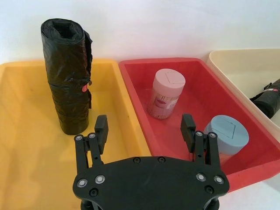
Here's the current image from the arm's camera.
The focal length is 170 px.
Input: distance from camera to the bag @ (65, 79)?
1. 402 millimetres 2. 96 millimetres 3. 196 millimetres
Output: 3
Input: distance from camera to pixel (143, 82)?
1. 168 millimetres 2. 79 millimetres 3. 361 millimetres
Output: 3
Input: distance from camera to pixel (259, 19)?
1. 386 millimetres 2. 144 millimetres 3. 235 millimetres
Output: 1
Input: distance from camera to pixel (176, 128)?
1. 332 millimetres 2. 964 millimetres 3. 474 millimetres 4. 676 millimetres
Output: 1
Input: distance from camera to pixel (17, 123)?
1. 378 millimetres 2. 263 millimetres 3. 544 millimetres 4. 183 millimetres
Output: 2
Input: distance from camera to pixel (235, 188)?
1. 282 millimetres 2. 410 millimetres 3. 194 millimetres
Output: 3
